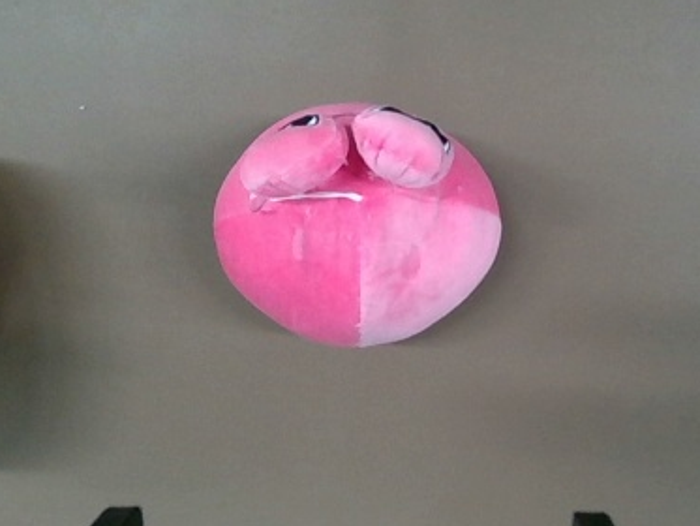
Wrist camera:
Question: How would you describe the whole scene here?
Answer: A soft pink stuffed toy lies on a plain grey-brown surface, with two stubby parts and some dark markings near its top. Two dark tips, probably the gripper's, poke in at the bottom edge. A shadow darkens the left side, and the rest of the surface is almost bare.

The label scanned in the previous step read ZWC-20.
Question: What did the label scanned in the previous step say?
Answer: The scanned label said ZWC-20.

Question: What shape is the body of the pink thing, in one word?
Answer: Round

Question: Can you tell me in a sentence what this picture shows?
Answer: A pink plush toy rests on a plain grey-brown surface, with two dark tips showing at the bottom edge of the picture.

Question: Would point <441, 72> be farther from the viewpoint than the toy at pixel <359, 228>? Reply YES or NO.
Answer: YES

